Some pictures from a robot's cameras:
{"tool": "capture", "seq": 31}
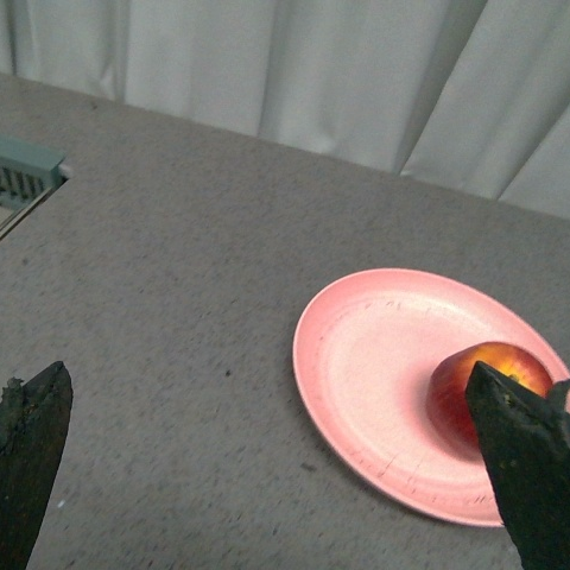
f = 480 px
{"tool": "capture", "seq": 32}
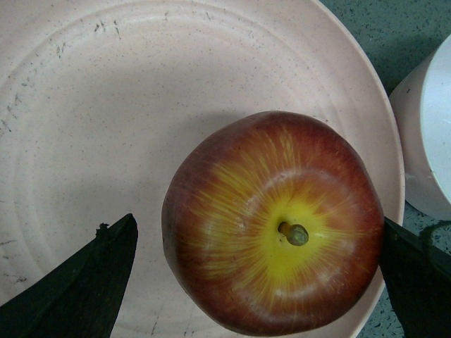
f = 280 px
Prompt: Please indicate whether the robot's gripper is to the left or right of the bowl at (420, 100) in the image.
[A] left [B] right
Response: A

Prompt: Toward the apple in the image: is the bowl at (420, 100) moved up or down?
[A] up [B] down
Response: B

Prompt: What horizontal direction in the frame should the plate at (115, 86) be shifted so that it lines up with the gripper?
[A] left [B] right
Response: B

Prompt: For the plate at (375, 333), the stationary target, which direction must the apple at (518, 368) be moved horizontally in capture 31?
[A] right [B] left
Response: B

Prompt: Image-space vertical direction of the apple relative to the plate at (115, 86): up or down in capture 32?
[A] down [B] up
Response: A

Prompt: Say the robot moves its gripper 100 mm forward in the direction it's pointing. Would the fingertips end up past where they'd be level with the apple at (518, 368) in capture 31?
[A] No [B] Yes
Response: A

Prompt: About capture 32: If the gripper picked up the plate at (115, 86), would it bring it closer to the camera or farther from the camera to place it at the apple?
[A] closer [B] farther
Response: A

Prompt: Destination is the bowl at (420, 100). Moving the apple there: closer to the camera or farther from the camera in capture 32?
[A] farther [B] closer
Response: A

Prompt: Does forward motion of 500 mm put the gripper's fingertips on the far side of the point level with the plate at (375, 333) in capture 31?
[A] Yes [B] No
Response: A

